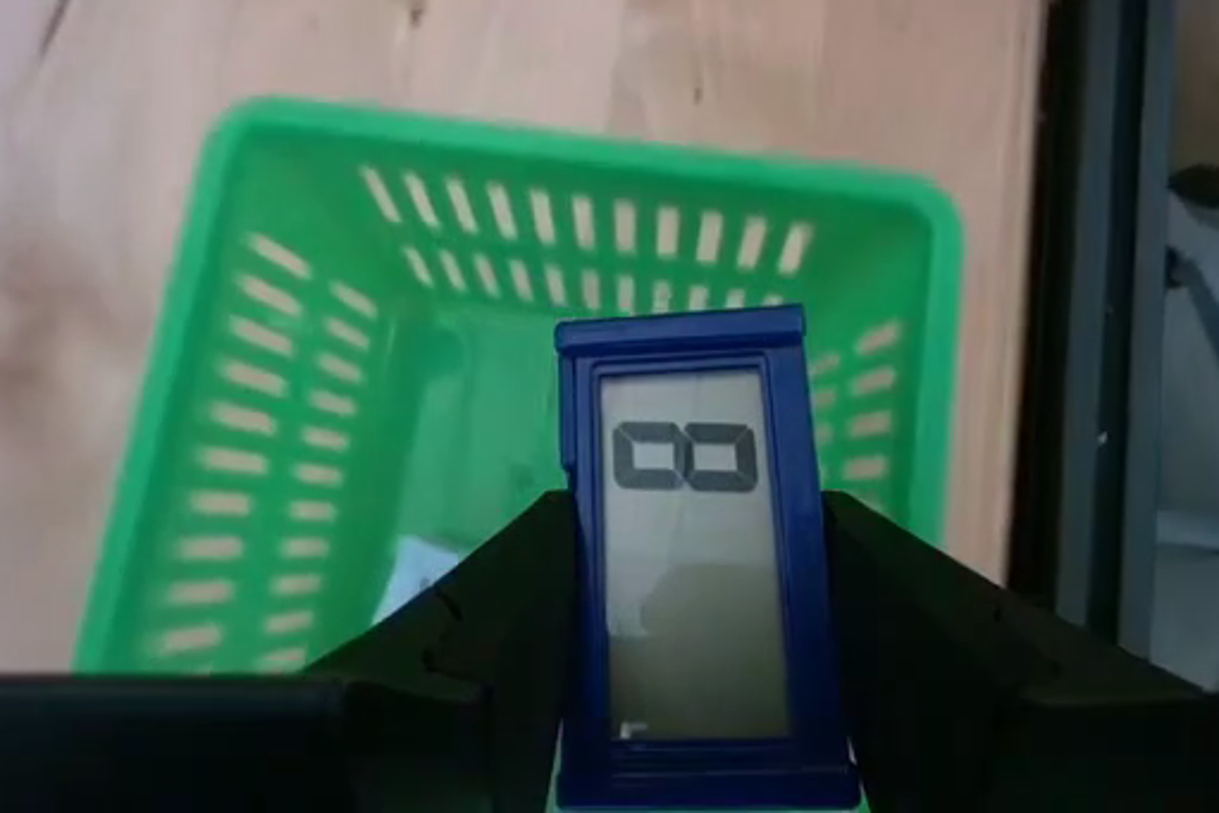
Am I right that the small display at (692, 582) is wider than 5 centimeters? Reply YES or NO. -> NO
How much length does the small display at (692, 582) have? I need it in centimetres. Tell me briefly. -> 4.4 centimeters end to end.
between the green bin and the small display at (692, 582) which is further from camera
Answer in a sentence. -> It's the green bin.
